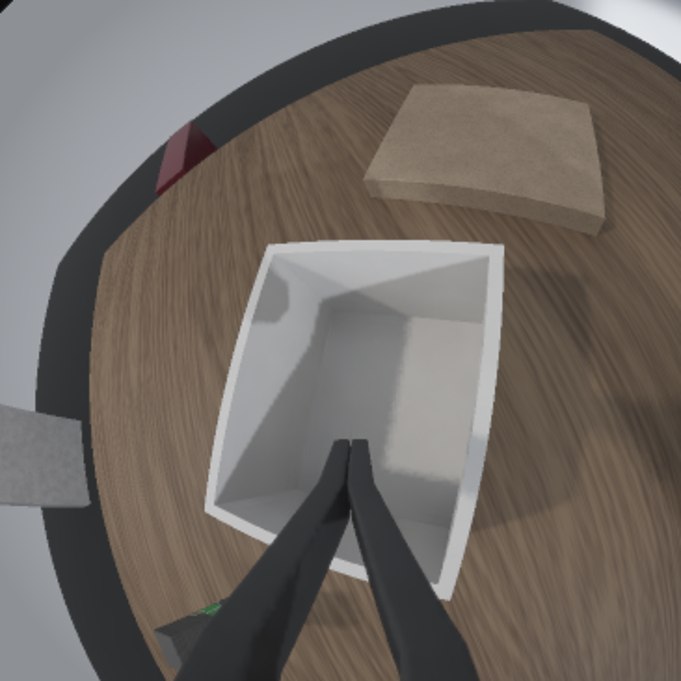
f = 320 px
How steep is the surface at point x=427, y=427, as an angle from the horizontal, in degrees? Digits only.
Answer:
0
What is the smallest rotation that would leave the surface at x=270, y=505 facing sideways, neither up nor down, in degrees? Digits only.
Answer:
0
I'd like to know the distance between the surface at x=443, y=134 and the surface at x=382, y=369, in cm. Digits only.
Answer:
21.9
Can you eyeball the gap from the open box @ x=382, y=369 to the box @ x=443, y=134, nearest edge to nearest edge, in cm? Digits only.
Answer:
9.5
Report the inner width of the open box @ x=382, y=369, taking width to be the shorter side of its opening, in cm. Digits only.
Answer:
11.1
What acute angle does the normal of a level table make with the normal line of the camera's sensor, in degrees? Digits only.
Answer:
29
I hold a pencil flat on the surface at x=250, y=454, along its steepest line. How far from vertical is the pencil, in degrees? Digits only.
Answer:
0
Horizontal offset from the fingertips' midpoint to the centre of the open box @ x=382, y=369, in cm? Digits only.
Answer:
2.9
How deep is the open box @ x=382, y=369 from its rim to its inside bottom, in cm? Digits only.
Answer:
8.4
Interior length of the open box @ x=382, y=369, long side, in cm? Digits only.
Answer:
13.5
